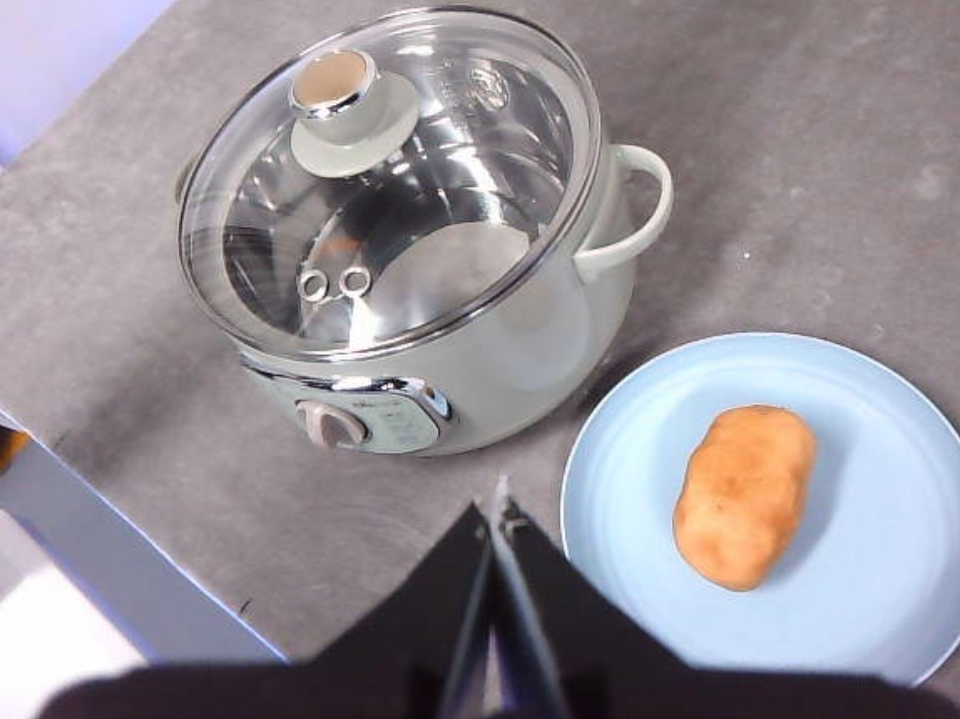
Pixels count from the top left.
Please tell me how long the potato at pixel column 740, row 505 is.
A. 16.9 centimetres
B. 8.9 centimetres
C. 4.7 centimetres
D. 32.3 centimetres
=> B.
